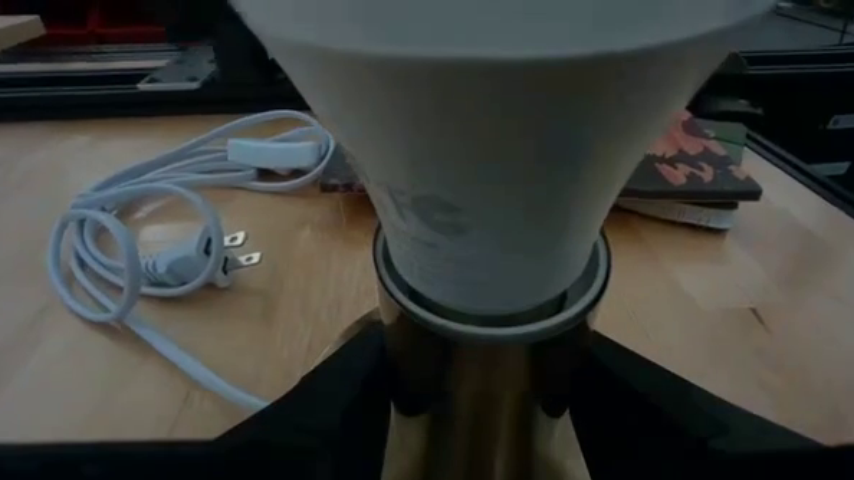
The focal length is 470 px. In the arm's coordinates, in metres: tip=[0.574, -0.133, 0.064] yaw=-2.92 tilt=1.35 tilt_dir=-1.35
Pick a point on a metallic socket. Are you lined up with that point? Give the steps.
Metallic socket: pixel (490, 381)
Going straight down, the gripper lands at: (468, 466)
Gap right in the picture ≈ -0.001 m
Gap up in the picture ≈ -0.027 m, after correcting for the viewing angle (in raw pixels, the point is above the landing spot)
Picture right, in the arm's axes = (cos(yaw), sin(yaw)) = (cos(-2.92), sin(-2.92)) = (-0.976, -0.220)
Picture up, in the arm's axes = (-sin(yaw), cos(yaw)) = (0.220, -0.976)
Move = gap right × picture right + gap up × picture up = -0.001 × (-0.976, -0.220) + (-0.027) × (0.220, -0.976) = (-0.005, 0.027) m
New position = tip + move = (0.574, -0.133) + (-0.005, 0.027) = (0.569, -0.106) m
Distance to move = √((-0.005)² + 0.027²) = 0.027 m
Lined up (within 0.02 m)? 0.027 ≥ 0.02, so no
